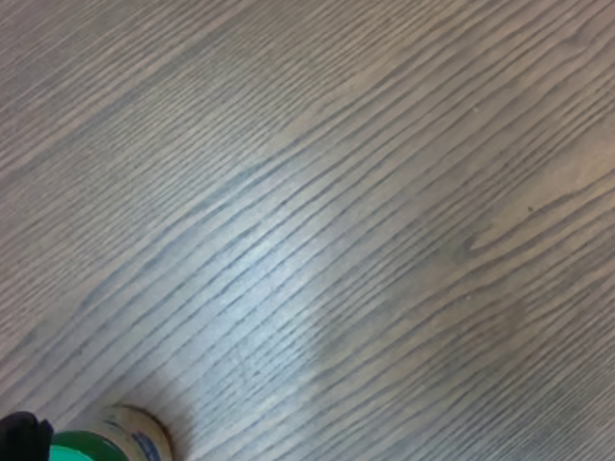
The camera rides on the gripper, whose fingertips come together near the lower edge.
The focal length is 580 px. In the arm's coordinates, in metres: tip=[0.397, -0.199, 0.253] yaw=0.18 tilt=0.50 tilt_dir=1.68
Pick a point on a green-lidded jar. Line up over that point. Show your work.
Green-lidded jar: at (112, 456)
Where the gripper would land: (338, 322)
Offset right in the image ≈ -0.108 m
Offset up in the image ≈ -0.059 m
Image right, in the arm's axes = (cos(yaw), sin(yaw)) = (cos(0.18), sin(0.18)) = (0.984, 0.179)
Image up, in the arm's axes = (-sin(yaw), cos(yaw)) = (-0.179, 0.984)
Move = offset right · image right + offset up · image up = -0.108 · (0.984, 0.179) + (-0.059) · (-0.179, 0.984) = (-0.096, -0.077) m
Goal = tip + move = (0.397, -0.199) + (-0.096, -0.077) = (0.301, -0.276) m
Length of the move = √((-0.096)² + (-0.077)²) = 0.123 m
Lined up before the move (within 0.02 m)? 0.123 ≥ 0.02, so no
